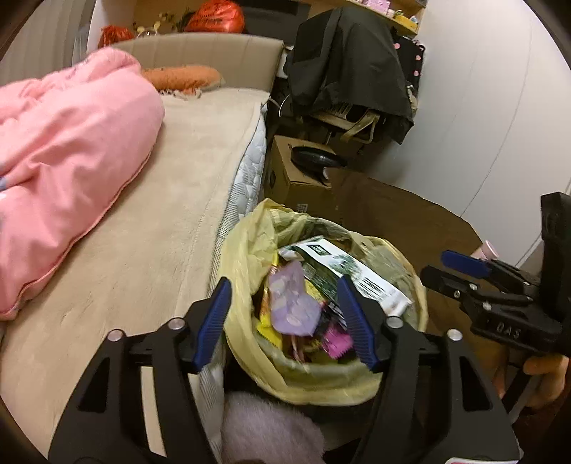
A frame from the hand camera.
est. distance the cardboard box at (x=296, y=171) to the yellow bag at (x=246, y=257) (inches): 27
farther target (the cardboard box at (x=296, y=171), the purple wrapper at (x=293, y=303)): cardboard box
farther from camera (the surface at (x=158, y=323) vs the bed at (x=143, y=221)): bed at (x=143, y=221)
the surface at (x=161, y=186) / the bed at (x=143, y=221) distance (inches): 3
